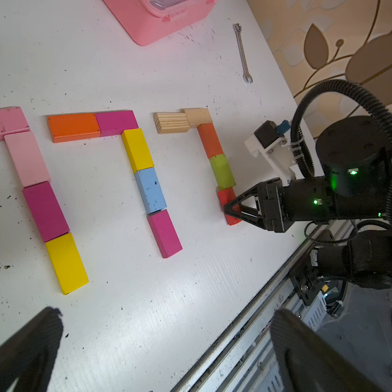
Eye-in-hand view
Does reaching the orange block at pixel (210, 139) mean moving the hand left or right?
That's right.

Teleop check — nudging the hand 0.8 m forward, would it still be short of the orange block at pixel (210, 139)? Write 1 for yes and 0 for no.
0

